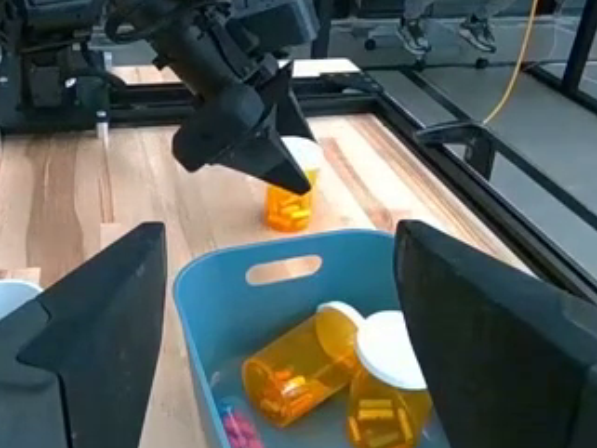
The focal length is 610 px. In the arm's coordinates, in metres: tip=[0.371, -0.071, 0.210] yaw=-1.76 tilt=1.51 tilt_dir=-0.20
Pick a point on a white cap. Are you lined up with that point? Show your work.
White cap: pixel (387, 355)
Going straight down, the gripper lands: below the picture
Error right in the picture ~ 0.071 m
Error up in the picture ~ 0.130 m
Picture right, in the arm's axes = (cos(yaw), sin(yaw)) = (cos(-1.76), sin(-1.76)) = (-0.188, -0.982)
Picture up, in the arm's axes = (-sin(yaw), cos(yaw)) = (0.982, -0.188)
Move = error right * picture right + error up * picture up = 0.071 * (-0.188, -0.982) + 0.130 * (0.982, -0.188) = (0.114, -0.094) m
Target = tip + move = (0.371, -0.071) + (0.114, -0.094) = (0.485, -0.165) m
Distance to move = sqrt(0.114**2 + (-0.094)**2) = 0.148 m
Lined up (within 0.02 m)? 0.148 >= 0.02, so no
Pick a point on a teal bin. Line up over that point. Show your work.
Teal bin: pixel (233, 311)
Going straight down, the gripper lands: below the picture
Error right in the picture ~ -0.002 m
Error up in the picture ~ 0.183 m
Picture right, in the arm's axes = (cos(yaw), sin(yaw)) = (cos(-1.76), sin(-1.76)) = (-0.188, -0.982)
Picture up, in the arm's axes = (-sin(yaw), cos(yaw)) = (0.982, -0.188)
Move = error right * picture right + error up * picture up = -0.002 * (-0.188, -0.982) + 0.183 * (0.982, -0.188) = (0.180, -0.032) m
Target = tip + move = (0.371, -0.071) + (0.180, -0.032) = (0.551, -0.103) m
Distance to move = sqrt(0.180**2 + (-0.032)**2) = 0.183 m
Lined up before the move (within 0.02 m)? 0.183 >= 0.02, so no
